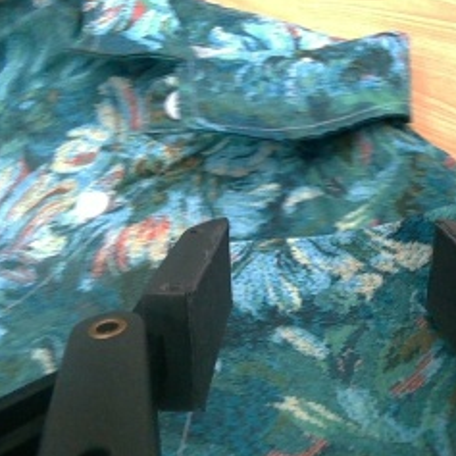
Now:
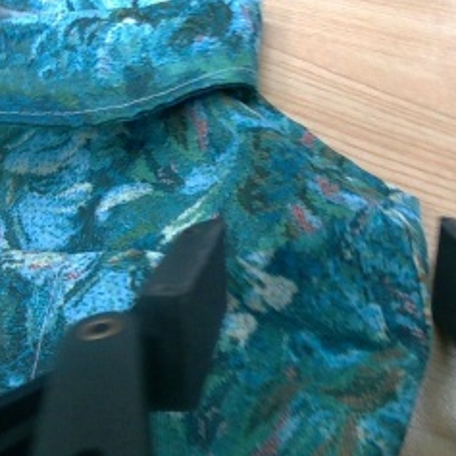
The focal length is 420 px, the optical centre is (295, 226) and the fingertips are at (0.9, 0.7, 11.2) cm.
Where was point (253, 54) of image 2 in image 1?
[408, 92]
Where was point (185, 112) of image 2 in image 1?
[351, 136]
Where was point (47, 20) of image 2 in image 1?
[245, 56]
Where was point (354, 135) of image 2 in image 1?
out of view
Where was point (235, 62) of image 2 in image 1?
[399, 98]
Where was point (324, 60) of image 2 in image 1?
[452, 99]
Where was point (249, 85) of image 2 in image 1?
[407, 117]
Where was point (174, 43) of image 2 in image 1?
[344, 79]
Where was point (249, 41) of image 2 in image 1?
[405, 81]
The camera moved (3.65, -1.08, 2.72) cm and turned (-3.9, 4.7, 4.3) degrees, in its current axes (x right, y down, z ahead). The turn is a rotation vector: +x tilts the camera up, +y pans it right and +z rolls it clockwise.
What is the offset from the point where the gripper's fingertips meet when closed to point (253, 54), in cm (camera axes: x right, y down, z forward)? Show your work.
Same point in image 1: (408, 92)
Lens distortion: small
Corrected for the turn = (408, 92) rotated by (3.9, -4.7, -4.3) degrees = (363, 56)
Disparity in x = 363 - 253 = 110 px
Pixels from centre = 363 - 295 = 68 px
Depth = (focal length * move right - pixels from centre * move ahead) / disparity = (420 * 3.65 - 68 * 2.72) / 110 = (1533 - 184.96) / 110 = 1348.04 / 110 = 12.3 cm
Right of the camera = (x - centre x) * depth / focal length = (253 - 295) * 12.3 / 420 = -1.2 cm
Down from the camera = (y - centre y) * depth / focal length = (54 - 226) * 12.3 / 420 = -5.0 cm
Offset = (right, down, depth) - fingertips = (-1.2, -5.0, 12.3) - (0.9, 0.7, 11.2) = (-2.1, -5.7, 1.1) cm
Would the fingertips close on that exact spot? no
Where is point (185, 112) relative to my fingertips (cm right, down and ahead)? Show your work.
Same point in image 1: (351, 136)
Lens distortion: small
Corrected for the turn = (351, 136) rotated by (3.9, -4.7, -4.3) degrees = (309, 104)
Disparity in x = 309 - 185 = 124 px
Pixels from centre = 309 - 295 = 14 px
Depth = (focal length * move right - pixels from centre * move ahead) / disparity = (420 * 3.65 - 14 * 2.72) / 124 = (1533 - 38.08) / 124 = 1494.92 / 124 = 12.1 cm
Right of the camera = (x - centre x) * depth / focal length = (185 - 295) * 12.1 / 420 = -3.2 cm
Down from the camera = (y - centre y) * depth / focal length = (112 - 226) * 12.1 / 420 = -3.3 cm
Offset = (right, down, depth) - fingertips = (-3.2, -3.3, 12.1) - (0.9, 0.7, 11.2) = (-4.1, -4.0, 0.9) cm
Would the fingertips close on that exact spot? no
